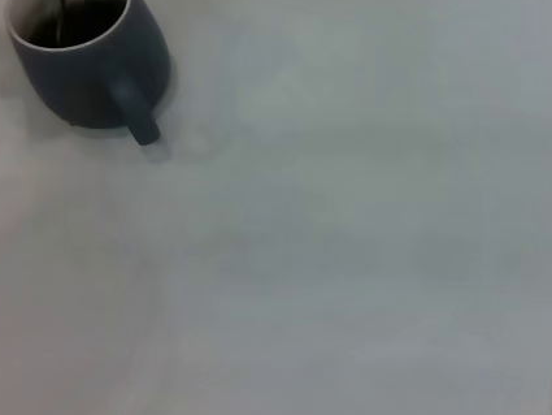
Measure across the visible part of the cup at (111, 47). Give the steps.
Actual span ≈ 9.3 cm
Edges: (33, 87), (157, 24)
Span in pixels = √((157 - 33)² + (87 - 24)²) = 139 px
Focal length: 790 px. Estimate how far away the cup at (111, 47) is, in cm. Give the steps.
Distance = focal length × actual span / span in pixels = 790 × 9.3 / 139 = 52.9 cm
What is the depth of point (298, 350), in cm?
48.8
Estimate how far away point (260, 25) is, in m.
0.614
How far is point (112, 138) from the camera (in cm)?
56.4
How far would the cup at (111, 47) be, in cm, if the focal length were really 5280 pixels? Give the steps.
Distance = focal length × actual span / span in pixels = 5280 × 9.3 / 139 = 353.3 cm
